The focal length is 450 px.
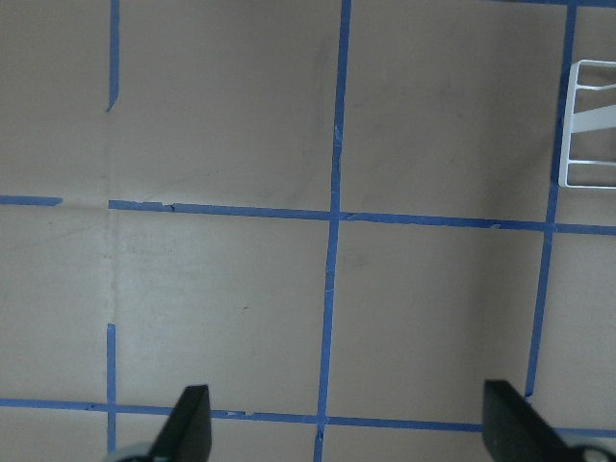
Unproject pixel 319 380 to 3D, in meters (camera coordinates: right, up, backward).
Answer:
(0.011, -0.171, -0.517)

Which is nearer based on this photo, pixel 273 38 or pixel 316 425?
pixel 273 38

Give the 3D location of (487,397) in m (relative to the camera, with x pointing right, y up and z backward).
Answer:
(0.056, -0.052, -0.140)

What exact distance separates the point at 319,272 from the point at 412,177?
14.6 cm

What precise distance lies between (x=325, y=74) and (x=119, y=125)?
0.746ft

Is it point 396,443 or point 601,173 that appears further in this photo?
point 396,443

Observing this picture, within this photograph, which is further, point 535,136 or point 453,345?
point 453,345

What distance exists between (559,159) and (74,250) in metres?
0.54

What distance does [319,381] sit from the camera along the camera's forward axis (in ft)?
1.70

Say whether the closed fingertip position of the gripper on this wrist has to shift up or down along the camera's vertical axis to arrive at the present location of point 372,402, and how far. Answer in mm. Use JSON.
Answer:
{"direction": "down", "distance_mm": 141}

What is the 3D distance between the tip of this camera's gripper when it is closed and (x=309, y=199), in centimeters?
34.3

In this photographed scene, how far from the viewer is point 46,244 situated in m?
0.50

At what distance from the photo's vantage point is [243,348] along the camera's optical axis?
0.51m

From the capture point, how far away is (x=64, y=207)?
493 mm

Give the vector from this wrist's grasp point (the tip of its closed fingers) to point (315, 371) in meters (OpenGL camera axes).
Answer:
(-0.005, -0.102, -0.355)

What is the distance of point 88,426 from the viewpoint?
0.53 meters

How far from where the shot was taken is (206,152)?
0.48 meters

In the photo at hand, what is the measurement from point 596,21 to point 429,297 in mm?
339

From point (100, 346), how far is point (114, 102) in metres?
0.27

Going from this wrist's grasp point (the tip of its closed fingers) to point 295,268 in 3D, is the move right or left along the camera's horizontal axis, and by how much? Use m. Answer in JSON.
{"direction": "left", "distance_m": 0.027}

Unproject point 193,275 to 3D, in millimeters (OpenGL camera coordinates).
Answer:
(-129, -48, -502)

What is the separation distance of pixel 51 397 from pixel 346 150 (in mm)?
443

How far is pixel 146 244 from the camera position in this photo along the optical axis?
0.50 meters

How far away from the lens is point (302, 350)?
20.18 inches

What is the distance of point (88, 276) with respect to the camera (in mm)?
502
